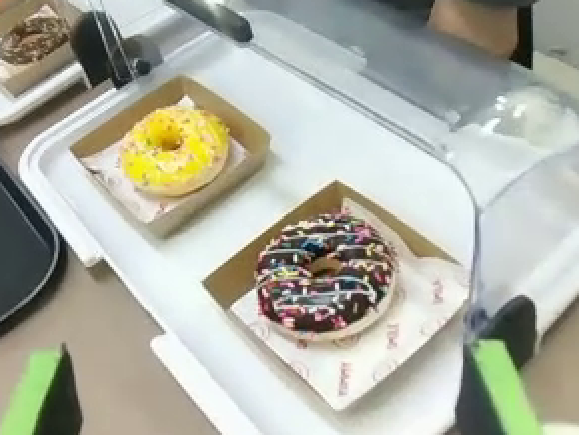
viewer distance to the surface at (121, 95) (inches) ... 26.4
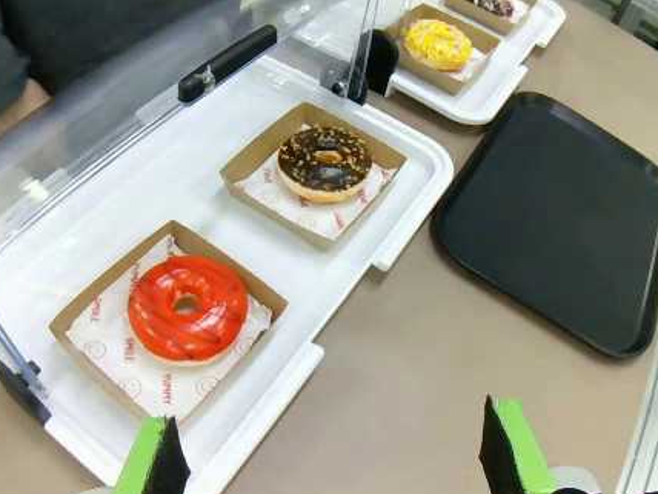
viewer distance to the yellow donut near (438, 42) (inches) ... 27.5
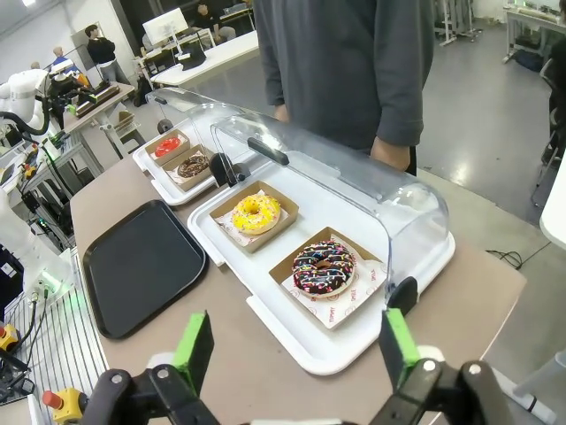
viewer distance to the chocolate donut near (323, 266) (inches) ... 18.0
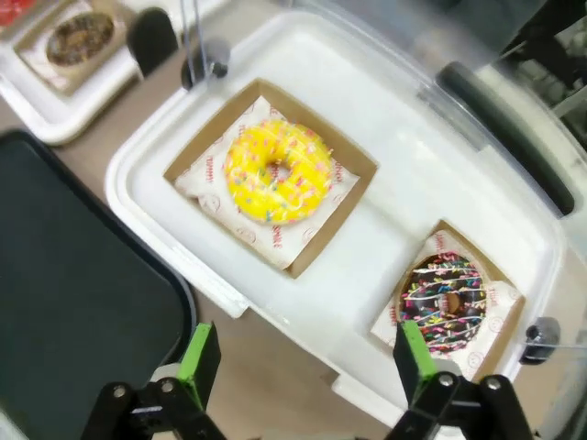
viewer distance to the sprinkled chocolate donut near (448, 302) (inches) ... 10.2
